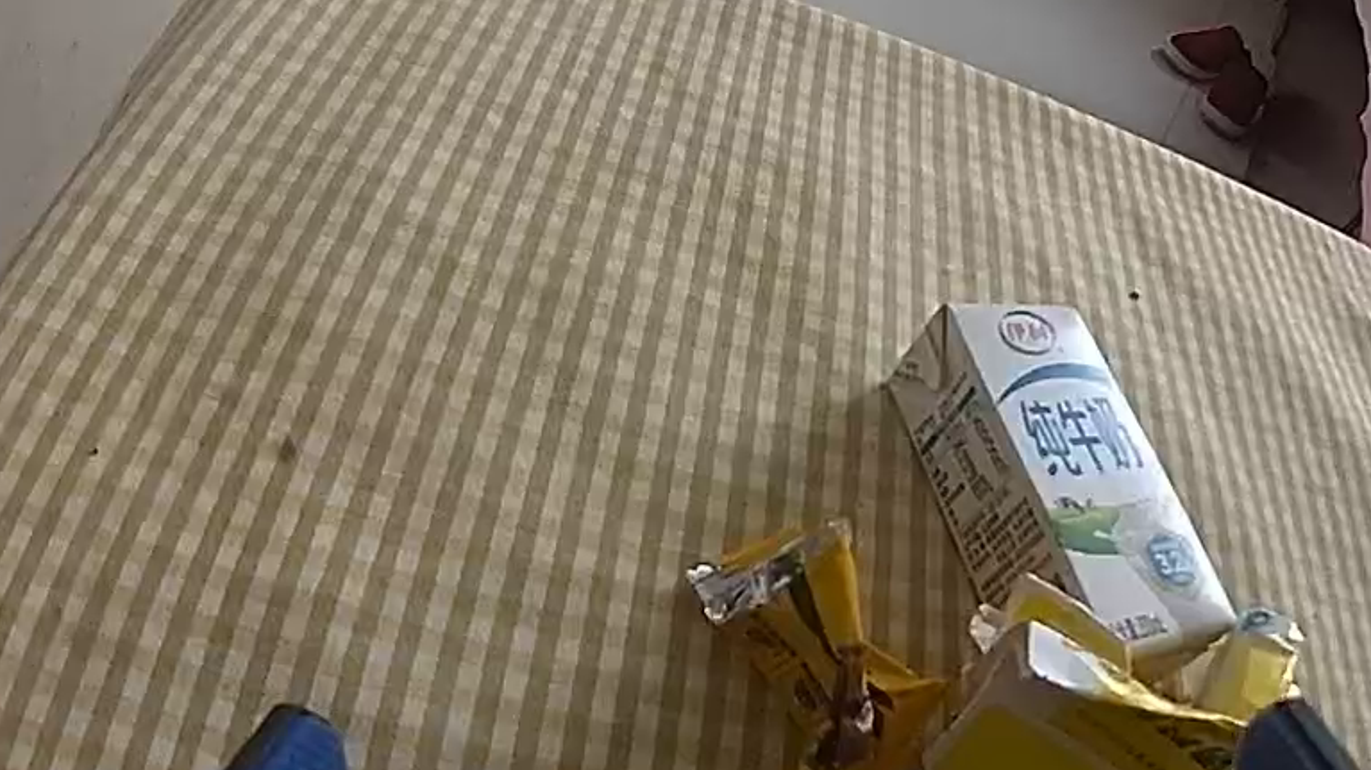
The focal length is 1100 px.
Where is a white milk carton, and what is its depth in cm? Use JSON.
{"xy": [1053, 474], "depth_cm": 27.8}
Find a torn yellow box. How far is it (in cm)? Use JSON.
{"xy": [1094, 729], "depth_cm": 21.8}
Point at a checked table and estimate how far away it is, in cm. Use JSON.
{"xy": [478, 286], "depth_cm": 29.7}
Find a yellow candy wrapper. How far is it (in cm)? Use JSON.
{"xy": [823, 654], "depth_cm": 23.3}
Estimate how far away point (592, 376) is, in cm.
29.4
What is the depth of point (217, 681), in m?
0.208
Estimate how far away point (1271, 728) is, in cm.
10.1
